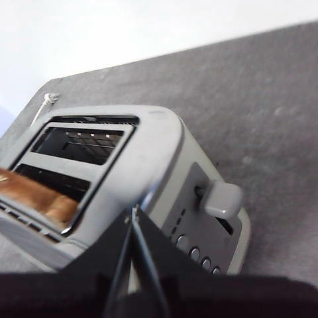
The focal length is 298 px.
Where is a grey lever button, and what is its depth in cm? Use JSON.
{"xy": [221, 197], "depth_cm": 21.6}
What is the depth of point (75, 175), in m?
0.255
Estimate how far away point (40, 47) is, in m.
0.868
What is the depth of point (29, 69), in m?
1.004
